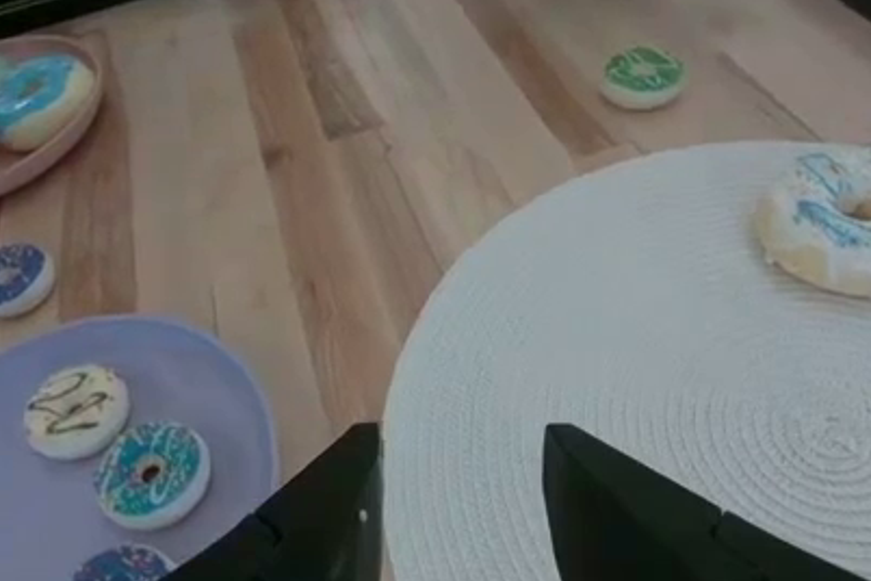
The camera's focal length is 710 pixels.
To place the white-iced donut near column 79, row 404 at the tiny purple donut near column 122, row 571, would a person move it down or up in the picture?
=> Down
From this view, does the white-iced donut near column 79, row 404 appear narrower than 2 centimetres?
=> No
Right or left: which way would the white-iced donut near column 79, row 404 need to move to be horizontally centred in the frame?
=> Right
